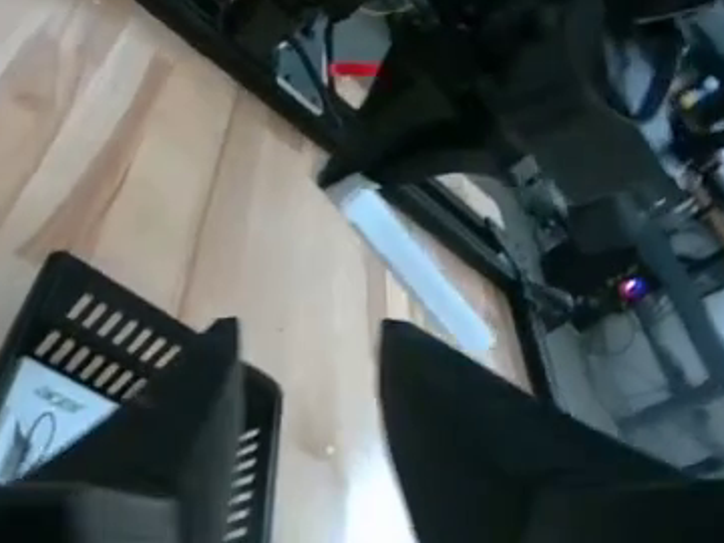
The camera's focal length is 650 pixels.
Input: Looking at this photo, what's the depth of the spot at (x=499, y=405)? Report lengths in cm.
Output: Around 7.8 centimeters
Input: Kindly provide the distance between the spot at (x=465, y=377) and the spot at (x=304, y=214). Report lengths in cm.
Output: Around 40.6 centimeters
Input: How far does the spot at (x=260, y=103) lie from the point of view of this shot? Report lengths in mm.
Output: Around 527 millimeters
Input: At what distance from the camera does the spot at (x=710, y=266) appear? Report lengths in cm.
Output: Around 364.1 centimeters
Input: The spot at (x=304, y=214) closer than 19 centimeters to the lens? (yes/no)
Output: No
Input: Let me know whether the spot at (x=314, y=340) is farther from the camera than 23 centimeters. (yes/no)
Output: Yes
